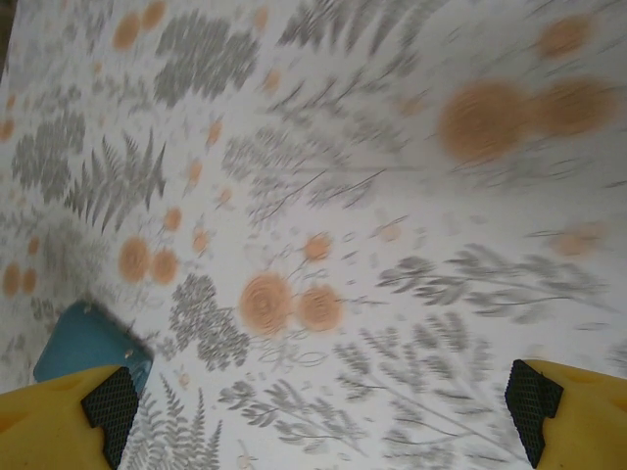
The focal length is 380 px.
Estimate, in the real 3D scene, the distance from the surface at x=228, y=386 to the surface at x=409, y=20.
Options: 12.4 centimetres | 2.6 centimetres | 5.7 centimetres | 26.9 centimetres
26.9 centimetres
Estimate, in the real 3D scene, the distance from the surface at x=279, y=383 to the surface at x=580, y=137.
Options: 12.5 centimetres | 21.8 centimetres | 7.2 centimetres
21.8 centimetres
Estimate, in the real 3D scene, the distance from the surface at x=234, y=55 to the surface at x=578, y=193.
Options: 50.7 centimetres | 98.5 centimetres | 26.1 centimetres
26.1 centimetres
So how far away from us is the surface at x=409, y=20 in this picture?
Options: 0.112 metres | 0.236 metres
0.236 metres
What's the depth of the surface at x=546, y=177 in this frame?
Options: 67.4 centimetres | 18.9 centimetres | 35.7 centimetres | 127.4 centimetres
18.9 centimetres
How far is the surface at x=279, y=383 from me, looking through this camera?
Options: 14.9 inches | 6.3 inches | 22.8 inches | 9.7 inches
9.7 inches
